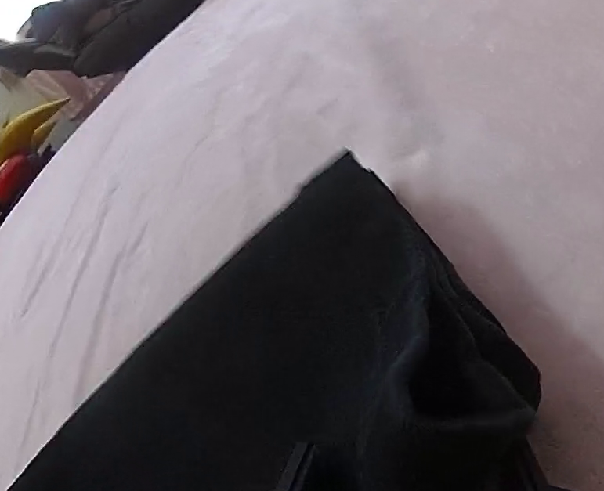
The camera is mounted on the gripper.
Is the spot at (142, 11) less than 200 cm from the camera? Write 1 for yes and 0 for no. 1
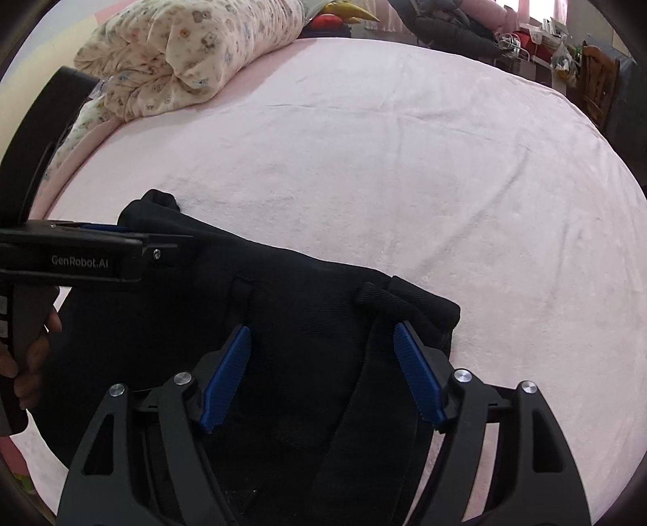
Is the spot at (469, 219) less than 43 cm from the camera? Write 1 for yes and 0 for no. 1
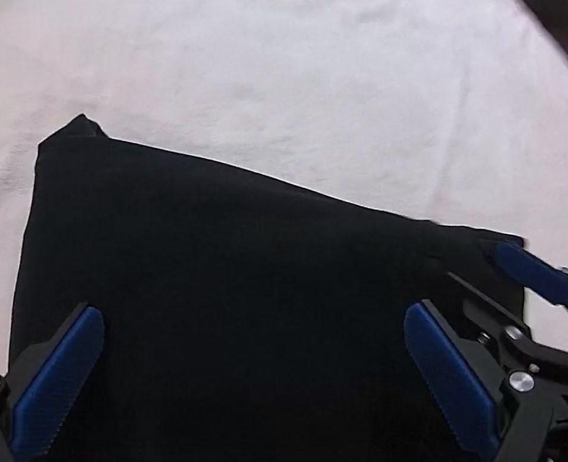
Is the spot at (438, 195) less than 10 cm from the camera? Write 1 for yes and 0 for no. 0
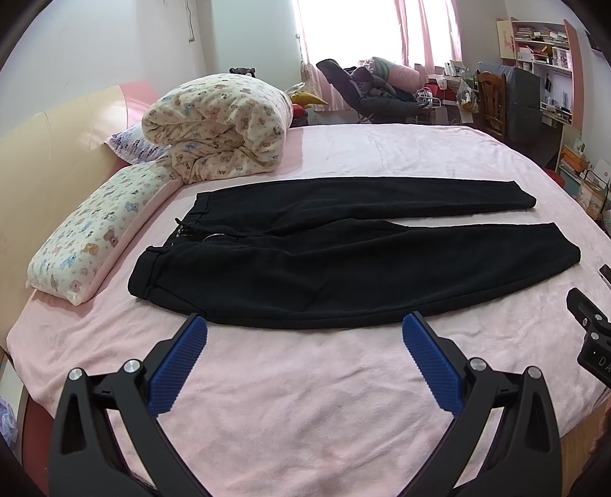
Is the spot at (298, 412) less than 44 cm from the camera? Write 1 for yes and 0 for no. 1
